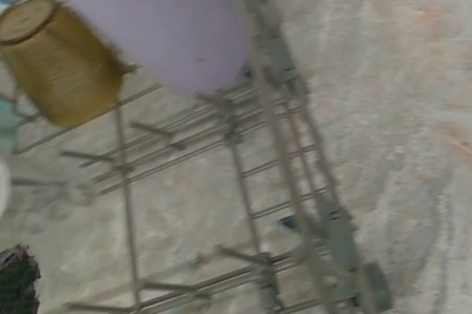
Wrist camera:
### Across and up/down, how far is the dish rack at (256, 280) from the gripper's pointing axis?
0.003 m to the left and 0.170 m down

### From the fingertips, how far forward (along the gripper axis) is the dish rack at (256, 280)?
about 0.157 m

